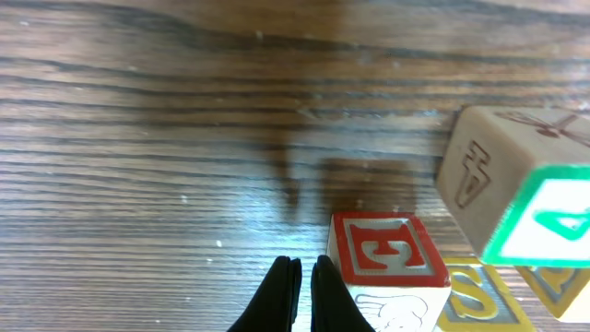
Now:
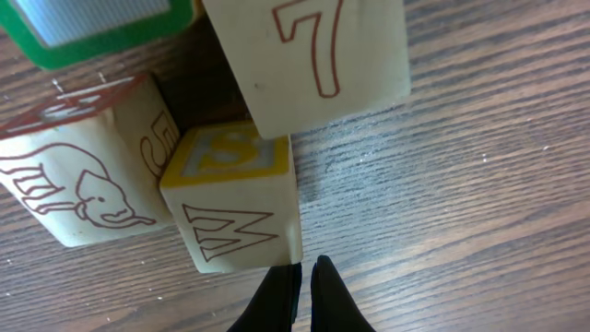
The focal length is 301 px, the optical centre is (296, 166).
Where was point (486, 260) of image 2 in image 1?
out of view
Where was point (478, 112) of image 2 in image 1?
out of view
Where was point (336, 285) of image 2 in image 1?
on the gripper
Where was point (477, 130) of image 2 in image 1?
out of view
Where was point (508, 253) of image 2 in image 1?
out of view
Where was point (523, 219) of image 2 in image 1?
out of view
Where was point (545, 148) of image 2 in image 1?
out of view
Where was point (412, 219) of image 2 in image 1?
out of view
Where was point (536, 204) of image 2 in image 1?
out of view
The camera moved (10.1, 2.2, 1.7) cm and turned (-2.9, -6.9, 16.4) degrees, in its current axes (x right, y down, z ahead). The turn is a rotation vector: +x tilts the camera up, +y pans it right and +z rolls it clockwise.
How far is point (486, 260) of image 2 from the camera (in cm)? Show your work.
Same point in image 1: out of view, so can't triangulate
Depth ≈ 13.3 cm
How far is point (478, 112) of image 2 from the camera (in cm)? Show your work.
Same point in image 1: out of view, so can't triangulate
Depth ≈ 9.2 cm
